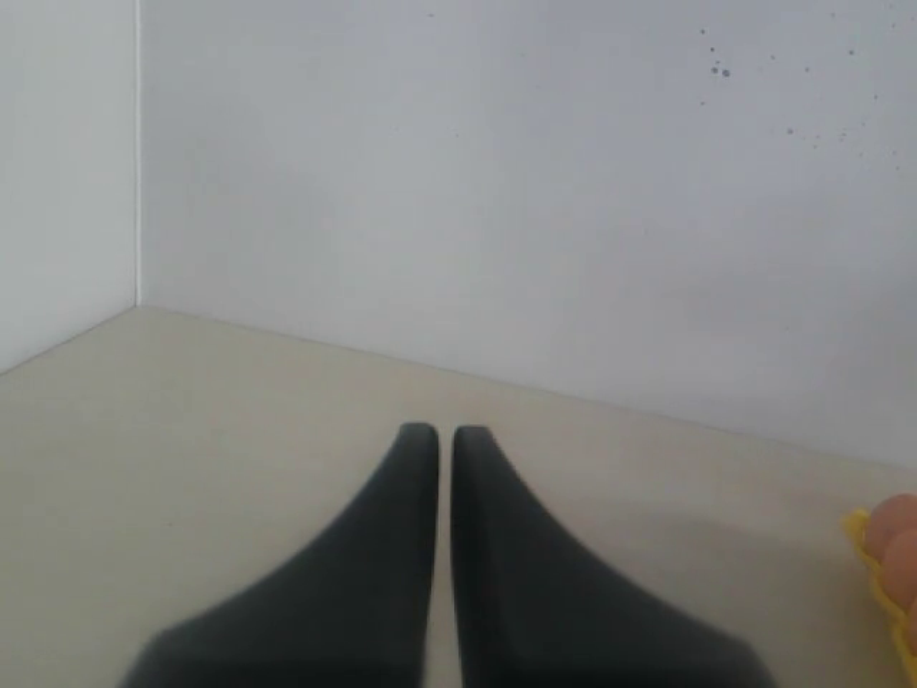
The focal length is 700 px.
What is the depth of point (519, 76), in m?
0.493
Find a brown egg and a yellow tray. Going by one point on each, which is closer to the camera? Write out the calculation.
Brown egg: pixel (899, 565), depth ≈ 36.9 cm
Yellow tray: pixel (854, 522), depth ≈ 45.0 cm
Compare the depths: 36.9 < 45.0
Closer to the camera: brown egg
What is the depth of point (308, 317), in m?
0.585
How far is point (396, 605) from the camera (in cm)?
6.3
